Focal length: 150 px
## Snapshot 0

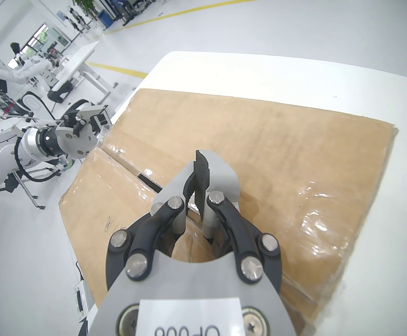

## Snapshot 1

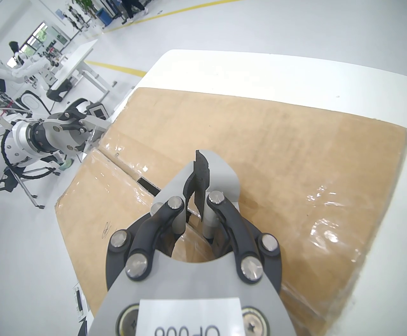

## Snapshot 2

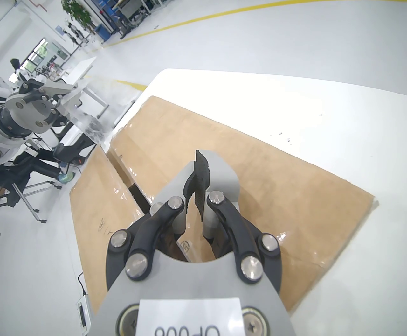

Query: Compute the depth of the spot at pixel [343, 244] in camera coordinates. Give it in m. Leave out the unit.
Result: 0.08
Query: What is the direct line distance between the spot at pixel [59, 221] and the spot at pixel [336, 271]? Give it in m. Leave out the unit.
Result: 2.32
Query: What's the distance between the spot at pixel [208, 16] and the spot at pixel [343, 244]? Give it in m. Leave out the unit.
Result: 2.94
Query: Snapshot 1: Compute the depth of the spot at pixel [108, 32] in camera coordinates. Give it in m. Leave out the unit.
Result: 3.83
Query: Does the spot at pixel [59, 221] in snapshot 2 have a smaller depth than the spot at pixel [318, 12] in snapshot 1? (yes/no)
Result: No
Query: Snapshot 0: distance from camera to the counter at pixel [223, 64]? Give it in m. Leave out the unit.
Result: 0.44
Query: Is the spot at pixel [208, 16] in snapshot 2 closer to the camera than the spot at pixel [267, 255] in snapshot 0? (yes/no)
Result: No
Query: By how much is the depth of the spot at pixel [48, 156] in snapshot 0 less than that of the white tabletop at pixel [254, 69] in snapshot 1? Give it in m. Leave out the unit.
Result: 0.08
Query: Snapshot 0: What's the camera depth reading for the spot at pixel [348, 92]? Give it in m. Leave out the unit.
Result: 0.25
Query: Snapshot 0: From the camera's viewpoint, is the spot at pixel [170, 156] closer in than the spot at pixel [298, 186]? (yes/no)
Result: No
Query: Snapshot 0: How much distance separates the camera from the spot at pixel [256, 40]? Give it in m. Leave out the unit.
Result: 1.34
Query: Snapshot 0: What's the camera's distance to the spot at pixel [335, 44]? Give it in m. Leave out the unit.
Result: 0.98
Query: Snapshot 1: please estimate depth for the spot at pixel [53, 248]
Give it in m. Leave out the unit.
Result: 1.38
